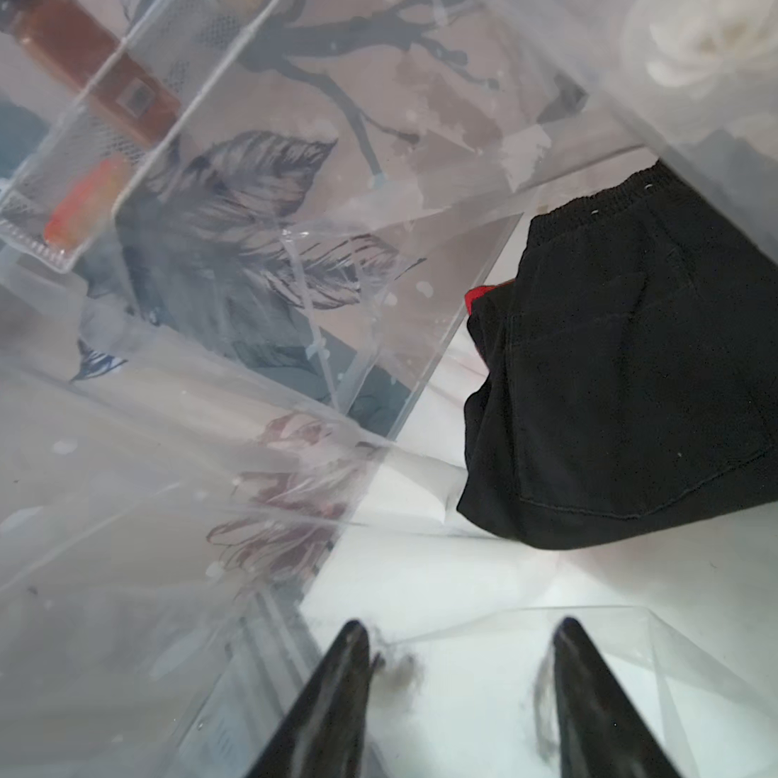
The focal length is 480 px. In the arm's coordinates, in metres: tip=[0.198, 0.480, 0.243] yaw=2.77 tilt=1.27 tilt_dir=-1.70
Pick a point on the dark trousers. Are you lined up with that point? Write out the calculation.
Dark trousers: at (653, 392)
Spot straight below the gripper: (743, 750)
Gap right in the picture ≈ 0.020 m (as if seen from straight overhead; perspective puts the point's pixel left of the landing spot)
Gap up in the picture ≈ 0.167 m
Picture right, in the arm's axes = (cos(yaw), sin(yaw)) = (cos(2.77), sin(2.77)) = (-0.932, 0.363)
Picture up, in the arm's axes = (-sin(yaw), cos(yaw)) = (-0.363, -0.932)
Move = gap right · picture right + gap up · picture up = 0.020 · (-0.932, 0.363) + 0.167 · (-0.363, -0.932) = (-0.079, -0.148) m
Goal = tip + move = (0.198, 0.480) + (-0.079, -0.148) = (0.119, 0.332) m
Length of the move = √((-0.079)² + (-0.148)²) = 0.168 m
Lined up (within 0.02 m)? 0.168 ≥ 0.02, so no
